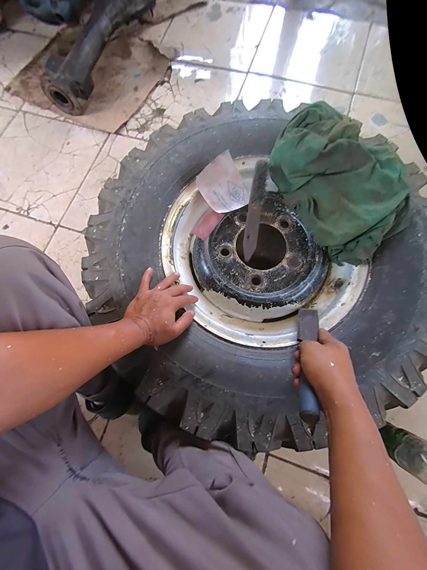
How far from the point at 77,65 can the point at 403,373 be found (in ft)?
4.247

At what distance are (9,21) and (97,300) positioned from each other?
4.797 ft

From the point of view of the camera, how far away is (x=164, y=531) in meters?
0.213

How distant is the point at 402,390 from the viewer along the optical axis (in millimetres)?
378

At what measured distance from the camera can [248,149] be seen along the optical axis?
0.526m

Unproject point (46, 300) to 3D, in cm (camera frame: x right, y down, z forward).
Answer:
(-19.9, 1.9, 26.1)

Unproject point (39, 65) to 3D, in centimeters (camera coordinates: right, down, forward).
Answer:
(-71.5, -89.8, 89.9)

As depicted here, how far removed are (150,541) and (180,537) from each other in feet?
0.092

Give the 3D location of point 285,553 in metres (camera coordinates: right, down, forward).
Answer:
(0.060, 0.224, 0.183)

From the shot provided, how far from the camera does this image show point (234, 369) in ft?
1.286

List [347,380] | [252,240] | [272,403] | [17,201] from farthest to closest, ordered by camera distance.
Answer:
1. [17,201]
2. [252,240]
3. [272,403]
4. [347,380]

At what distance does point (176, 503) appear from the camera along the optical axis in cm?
23.3

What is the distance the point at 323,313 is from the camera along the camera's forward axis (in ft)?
1.540

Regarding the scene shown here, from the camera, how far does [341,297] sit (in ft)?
1.497

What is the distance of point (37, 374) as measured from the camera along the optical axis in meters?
0.210

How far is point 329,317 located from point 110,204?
0.532 meters

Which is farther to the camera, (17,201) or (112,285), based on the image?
(17,201)

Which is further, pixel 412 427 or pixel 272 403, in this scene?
pixel 412 427

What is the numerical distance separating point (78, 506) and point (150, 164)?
0.572 metres

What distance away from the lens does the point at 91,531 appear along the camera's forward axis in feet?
0.718

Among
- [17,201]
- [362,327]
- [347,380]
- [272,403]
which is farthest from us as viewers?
[17,201]

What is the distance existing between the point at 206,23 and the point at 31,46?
77.7cm

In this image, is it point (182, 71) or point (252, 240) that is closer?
point (252, 240)
